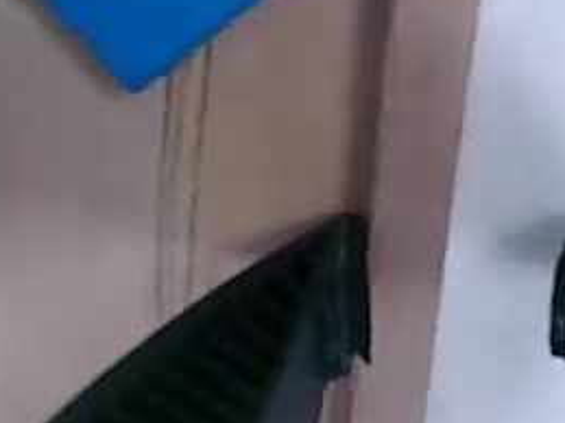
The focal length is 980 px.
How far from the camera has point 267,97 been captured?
11.6cm

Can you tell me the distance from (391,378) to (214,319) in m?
0.032

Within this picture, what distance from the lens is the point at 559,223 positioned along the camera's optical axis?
11.9cm

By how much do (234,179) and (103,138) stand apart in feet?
0.053

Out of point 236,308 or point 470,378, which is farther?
point 470,378

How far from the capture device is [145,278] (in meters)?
0.130

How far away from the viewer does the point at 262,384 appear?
0.098 metres

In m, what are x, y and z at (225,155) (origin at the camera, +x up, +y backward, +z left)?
(0.007, -0.120, 0.007)

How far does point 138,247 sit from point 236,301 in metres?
0.025

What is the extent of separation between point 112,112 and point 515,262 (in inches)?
2.07

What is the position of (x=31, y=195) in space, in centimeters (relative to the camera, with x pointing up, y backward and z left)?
(0.2, -12.6, 3.0)

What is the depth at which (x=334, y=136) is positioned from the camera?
11.7 centimetres

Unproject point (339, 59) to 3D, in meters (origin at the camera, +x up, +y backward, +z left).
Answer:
(0.017, -0.112, -0.006)

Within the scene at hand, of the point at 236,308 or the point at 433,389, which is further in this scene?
the point at 433,389

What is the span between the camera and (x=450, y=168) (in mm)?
111

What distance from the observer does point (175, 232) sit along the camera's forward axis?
4.96 inches

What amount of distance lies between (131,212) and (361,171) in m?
0.029

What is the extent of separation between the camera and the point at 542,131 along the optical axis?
11.3 centimetres

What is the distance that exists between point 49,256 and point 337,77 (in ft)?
0.145

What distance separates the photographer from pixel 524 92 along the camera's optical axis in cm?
11.1
